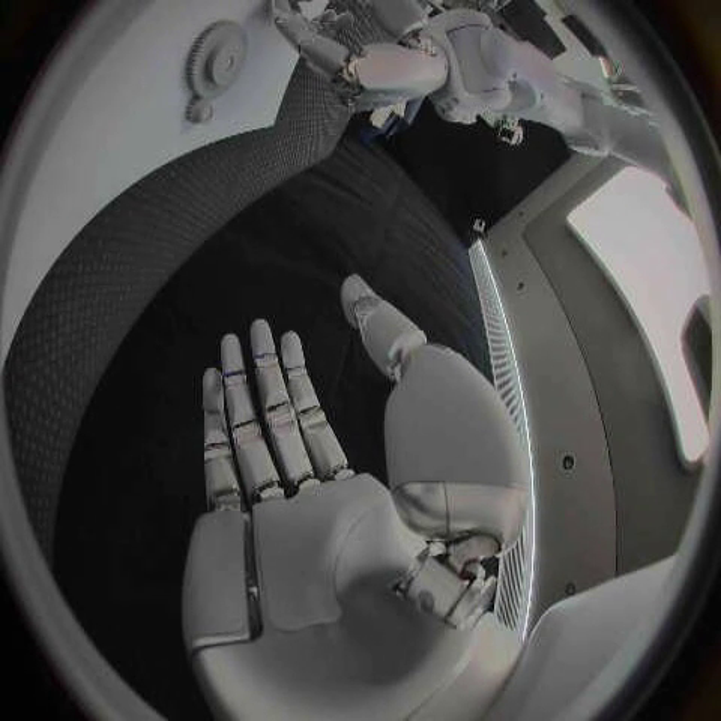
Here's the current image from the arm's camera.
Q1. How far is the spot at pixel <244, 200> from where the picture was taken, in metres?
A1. About 0.271 m from the camera.

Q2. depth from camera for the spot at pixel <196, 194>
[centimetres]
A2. 16.2 cm.

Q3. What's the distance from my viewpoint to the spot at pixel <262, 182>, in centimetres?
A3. It's 28.8 cm away.

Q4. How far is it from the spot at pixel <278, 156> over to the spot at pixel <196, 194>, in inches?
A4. 7.4 in

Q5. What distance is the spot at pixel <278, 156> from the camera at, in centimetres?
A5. Depth: 27.9 cm.

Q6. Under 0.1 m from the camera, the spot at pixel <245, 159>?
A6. No.

